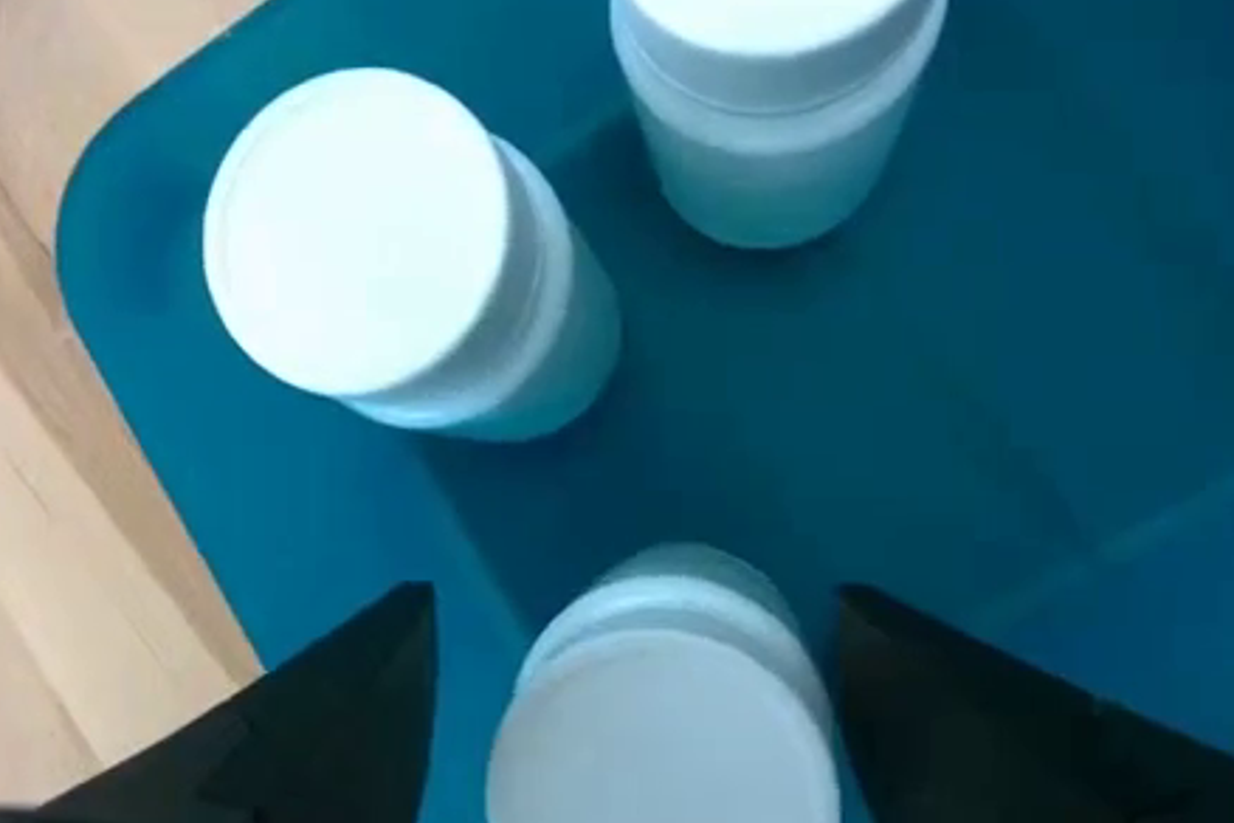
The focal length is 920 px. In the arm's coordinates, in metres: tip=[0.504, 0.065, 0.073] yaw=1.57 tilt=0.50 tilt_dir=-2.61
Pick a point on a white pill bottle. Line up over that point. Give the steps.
White pill bottle: at (666, 779)
Spot straight below the gripper: (638, 625)
Error right in the picture ≈ 0.007 m
Error up in the picture ≈ -0.013 m
Picture right, in the arm's axes = (cos(yaw), sin(yaw)) = (cos(1.57), sin(1.57)) = (0.001, 1.000)
Picture up, in the arm's axes = (-sin(yaw), cos(yaw)) = (-1.000, 0.001)
Move = error right * picture right + error up * picture up = 0.007 * (0.001, 1.000) + (-0.013) * (-1.000, 0.001) = (0.013, 0.007) m
New position = tip + move = (0.504, 0.065) + (0.013, 0.007) = (0.517, 0.072) m
Distance to move = sqrt(0.013^2 + 0.007^2) = 0.015 m
Lined up before the move (within 0.02 m)? 0.015 < 0.02, so yes
